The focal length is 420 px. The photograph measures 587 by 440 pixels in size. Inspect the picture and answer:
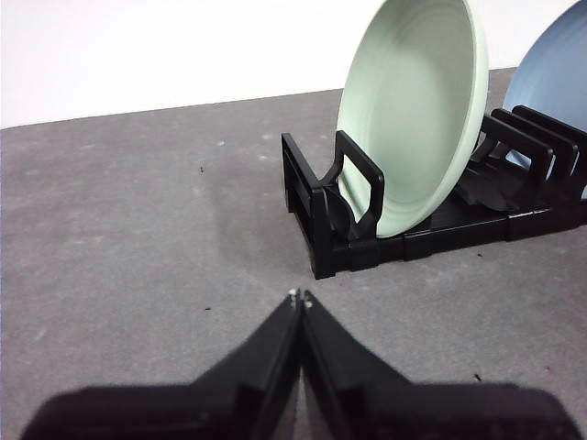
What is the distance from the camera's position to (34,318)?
11.82 inches

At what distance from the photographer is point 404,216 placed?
0.314m

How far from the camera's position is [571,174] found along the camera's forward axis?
1.110 ft

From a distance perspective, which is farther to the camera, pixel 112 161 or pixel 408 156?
pixel 112 161

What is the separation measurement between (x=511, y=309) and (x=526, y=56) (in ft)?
0.954

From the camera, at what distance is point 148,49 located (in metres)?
0.677

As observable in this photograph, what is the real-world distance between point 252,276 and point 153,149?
1.050ft

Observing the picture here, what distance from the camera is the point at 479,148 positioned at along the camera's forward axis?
1.385ft

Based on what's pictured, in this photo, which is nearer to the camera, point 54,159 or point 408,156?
point 408,156

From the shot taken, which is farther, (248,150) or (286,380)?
(248,150)

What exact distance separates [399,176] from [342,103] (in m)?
0.109

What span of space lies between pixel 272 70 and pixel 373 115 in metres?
0.401

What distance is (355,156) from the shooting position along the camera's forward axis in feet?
1.144

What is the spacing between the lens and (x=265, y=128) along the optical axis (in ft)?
2.030

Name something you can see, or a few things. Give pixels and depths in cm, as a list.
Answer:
- green plate [410,118]: 34.5 cm

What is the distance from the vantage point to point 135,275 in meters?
0.337

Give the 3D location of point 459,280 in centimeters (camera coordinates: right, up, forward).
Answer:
(12.0, -4.5, 31.5)

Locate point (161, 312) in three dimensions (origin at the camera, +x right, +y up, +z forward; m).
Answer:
(-0.100, -0.066, 0.300)
